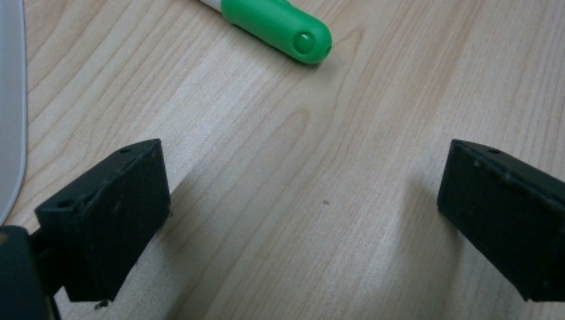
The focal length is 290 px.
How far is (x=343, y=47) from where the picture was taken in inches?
4.82

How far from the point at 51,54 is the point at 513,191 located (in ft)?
0.547

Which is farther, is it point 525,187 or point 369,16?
point 369,16

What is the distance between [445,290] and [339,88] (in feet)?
0.254

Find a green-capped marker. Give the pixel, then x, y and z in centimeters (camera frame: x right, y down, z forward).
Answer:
[276,27], at (-0.2, -5.1, 11.0)

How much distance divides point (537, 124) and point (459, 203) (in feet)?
0.202

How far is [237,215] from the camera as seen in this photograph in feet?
0.310

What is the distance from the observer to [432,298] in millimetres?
85

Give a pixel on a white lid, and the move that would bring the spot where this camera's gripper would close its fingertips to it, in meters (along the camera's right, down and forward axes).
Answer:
[9,100], offset (-0.112, -0.024, -0.004)

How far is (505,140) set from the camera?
10.6cm

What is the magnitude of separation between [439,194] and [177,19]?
0.127 metres

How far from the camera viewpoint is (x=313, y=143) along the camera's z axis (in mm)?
105

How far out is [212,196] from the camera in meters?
0.097

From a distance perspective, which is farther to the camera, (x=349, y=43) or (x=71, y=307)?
(x=349, y=43)

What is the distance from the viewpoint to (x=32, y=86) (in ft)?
0.374

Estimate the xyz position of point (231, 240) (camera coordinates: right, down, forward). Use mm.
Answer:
(-16, 25, 91)

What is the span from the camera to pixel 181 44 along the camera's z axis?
0.402ft

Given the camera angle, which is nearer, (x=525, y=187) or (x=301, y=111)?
(x=525, y=187)

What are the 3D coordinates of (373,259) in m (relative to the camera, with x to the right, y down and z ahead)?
(0.028, 0.031, 0.089)
